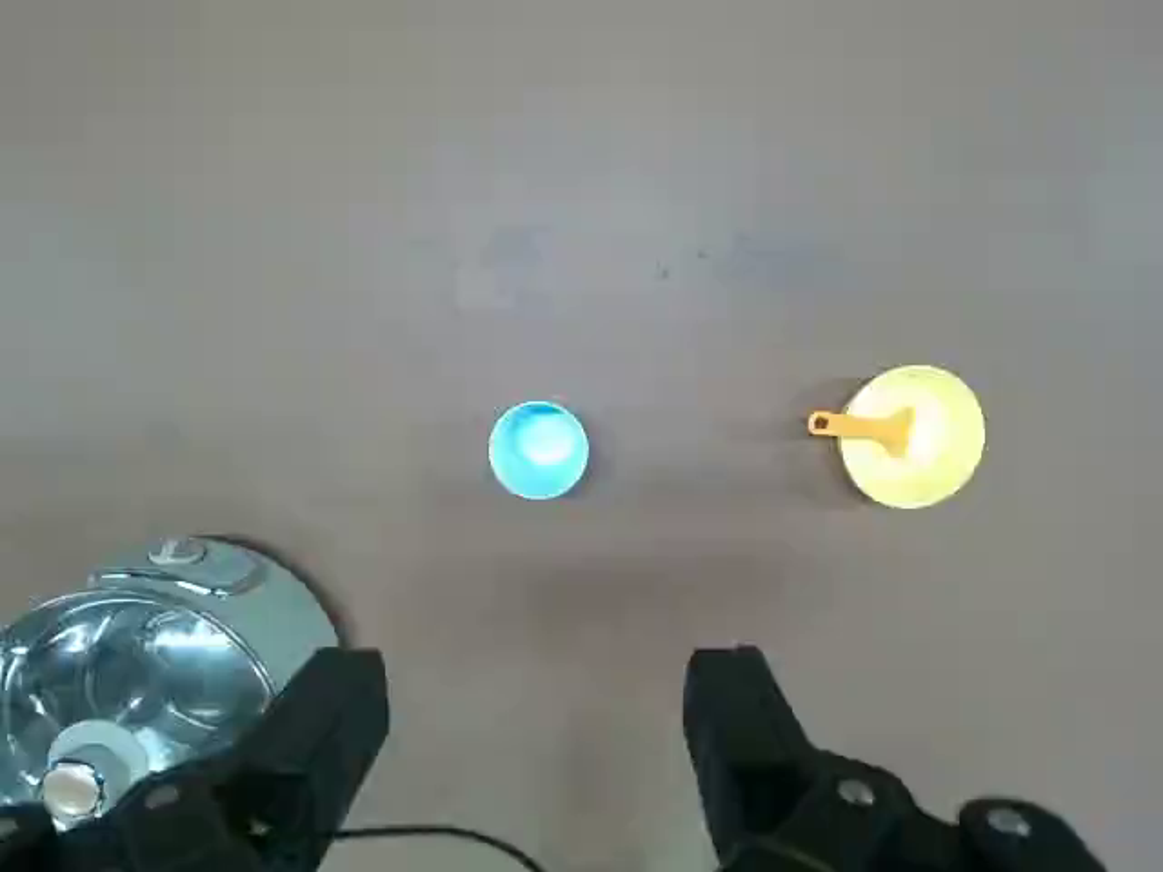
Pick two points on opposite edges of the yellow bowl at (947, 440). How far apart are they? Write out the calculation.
Physical span ≈ 11.9 cm
Opposite edges: (912, 366), (912, 507)
Span in pixels = 507 - 366 = 141 px
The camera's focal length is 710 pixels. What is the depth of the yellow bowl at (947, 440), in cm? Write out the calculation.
Distance from the camera = focal length × physical span / span in pixels = 710 × 11.9 / 141 = 59.9 cm
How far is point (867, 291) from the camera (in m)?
0.604
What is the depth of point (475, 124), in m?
0.588
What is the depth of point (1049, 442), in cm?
62.1
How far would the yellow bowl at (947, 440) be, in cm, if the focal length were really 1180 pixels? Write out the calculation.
Distance from the camera = focal length × physical span / span in pixels = 1180 × 11.9 / 141 = 99.6 cm
